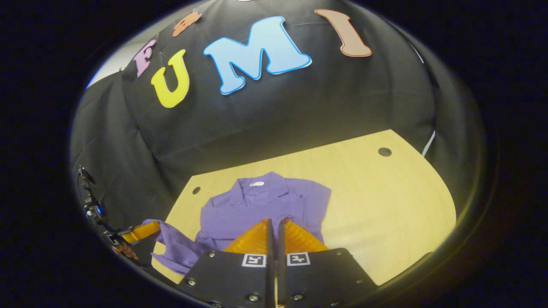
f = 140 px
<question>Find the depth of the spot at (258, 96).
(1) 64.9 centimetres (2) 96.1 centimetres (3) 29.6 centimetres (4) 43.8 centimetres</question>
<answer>(4) 43.8 centimetres</answer>
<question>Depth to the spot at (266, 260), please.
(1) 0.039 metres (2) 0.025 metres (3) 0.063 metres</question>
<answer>(3) 0.063 metres</answer>
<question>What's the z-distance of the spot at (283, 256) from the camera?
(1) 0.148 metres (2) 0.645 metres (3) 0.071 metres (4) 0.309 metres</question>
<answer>(3) 0.071 metres</answer>
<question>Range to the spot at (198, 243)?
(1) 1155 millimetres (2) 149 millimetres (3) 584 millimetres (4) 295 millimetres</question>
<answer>(4) 295 millimetres</answer>
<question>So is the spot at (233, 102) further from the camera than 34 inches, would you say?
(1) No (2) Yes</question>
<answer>(1) No</answer>
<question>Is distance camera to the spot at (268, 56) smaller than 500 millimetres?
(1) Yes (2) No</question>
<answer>(1) Yes</answer>
